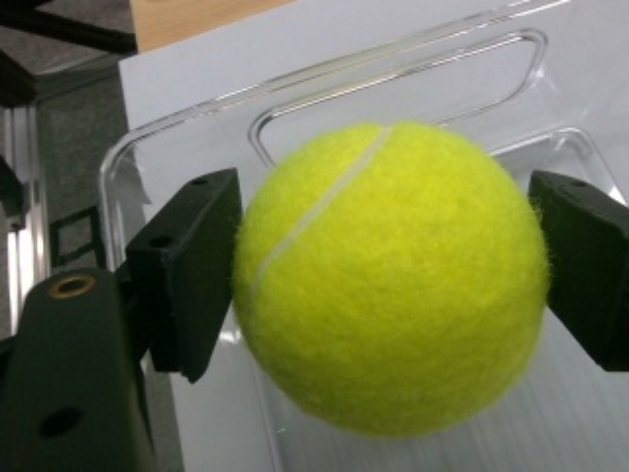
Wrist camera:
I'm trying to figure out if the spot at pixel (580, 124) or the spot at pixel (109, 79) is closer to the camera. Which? The spot at pixel (580, 124)
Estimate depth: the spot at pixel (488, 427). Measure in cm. About 13.4 cm
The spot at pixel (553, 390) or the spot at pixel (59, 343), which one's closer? The spot at pixel (59, 343)
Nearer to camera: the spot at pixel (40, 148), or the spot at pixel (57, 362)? The spot at pixel (57, 362)
